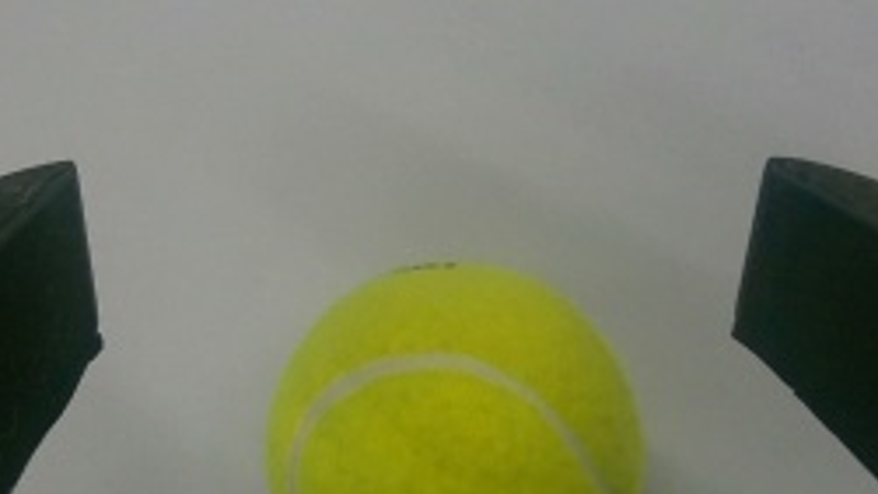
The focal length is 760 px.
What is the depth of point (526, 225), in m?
0.192
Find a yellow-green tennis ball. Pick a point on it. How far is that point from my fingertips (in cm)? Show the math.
Where the fingertips would meet: at (422, 257), depth ~ 11.2 cm
Yellow-green tennis ball: at (452, 439), depth ~ 11.0 cm
Ahead = object depth - fingertip depth = 11.0 - 11.2 = -0.2 cm
Right of the fingertips ~ 0.4 cm
Down from the fingertips ~ 2.6 cm
Straight-line distance = sqrt(ahead**2 + right**2 + down**2) = sqrt((-0.2)**2 + 0.4**2 + 2.6**2) = 2.6 cm
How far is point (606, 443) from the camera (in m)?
0.121
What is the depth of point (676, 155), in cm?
19.2
